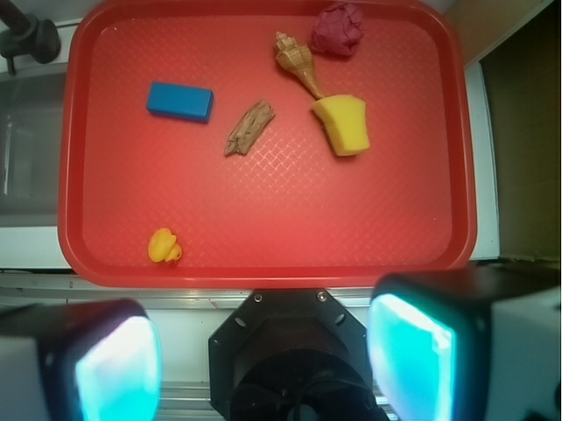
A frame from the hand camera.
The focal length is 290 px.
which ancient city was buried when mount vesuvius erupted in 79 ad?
pompeii
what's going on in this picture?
a robot gripper with glowing fingertips is above a red tray with a few small things scattered on it, including a blue block, a shell, a yellow piece and a little yellow rubber duck.
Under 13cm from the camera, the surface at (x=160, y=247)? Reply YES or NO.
NO
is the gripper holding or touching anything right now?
no, nothing
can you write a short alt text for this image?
small colorful objects on a red tray, seen from above a robot gripper.
